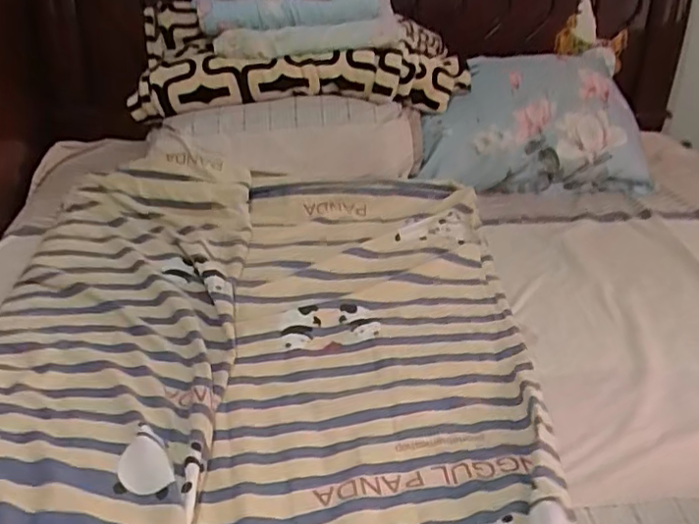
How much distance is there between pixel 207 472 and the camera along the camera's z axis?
0.77 metres

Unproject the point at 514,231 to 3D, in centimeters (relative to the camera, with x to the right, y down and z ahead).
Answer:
(34.6, -6.5, 128.7)

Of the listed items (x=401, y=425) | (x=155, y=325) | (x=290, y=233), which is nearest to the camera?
(x=401, y=425)

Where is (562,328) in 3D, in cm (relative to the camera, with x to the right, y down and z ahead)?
(36.2, 11.3, 104.8)

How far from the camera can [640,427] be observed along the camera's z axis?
0.88m

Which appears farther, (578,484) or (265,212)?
(265,212)

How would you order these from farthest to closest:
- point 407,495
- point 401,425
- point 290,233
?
1. point 290,233
2. point 401,425
3. point 407,495

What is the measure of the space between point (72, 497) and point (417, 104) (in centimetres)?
100.2

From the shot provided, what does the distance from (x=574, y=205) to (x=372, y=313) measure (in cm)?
66.9

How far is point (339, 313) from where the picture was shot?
1.02m

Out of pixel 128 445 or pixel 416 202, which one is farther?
pixel 416 202

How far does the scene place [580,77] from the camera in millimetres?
1347

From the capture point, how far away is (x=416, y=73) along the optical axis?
4.281ft

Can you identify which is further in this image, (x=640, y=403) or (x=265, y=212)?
(x=265, y=212)

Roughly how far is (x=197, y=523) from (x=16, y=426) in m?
0.29

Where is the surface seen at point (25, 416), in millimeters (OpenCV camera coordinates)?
(-437, 208, 829)

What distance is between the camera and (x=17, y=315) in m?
1.00

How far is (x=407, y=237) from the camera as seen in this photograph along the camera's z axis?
47.26 inches

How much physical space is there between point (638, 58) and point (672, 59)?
0.10 meters

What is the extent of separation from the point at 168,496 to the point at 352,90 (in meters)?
0.91

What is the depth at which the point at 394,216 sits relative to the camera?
4.287ft

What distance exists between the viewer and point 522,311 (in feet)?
3.53

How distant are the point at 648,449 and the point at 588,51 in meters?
1.10
